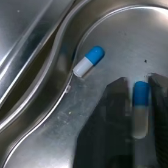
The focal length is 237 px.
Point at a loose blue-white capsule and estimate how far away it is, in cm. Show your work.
Location: (89, 61)
Endpoints: (75, 75), (101, 48)
Apparent size = √((101 - 75)² + (75 - 48)²) = 37 px
Actual size ≈ 2.2 cm
Distance from the camera = focal length × actual size / apparent size = 237 × 2.2 / 37 = 14.1 cm
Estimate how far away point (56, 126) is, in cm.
13.2
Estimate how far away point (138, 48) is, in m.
0.143
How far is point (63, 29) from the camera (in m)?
0.130
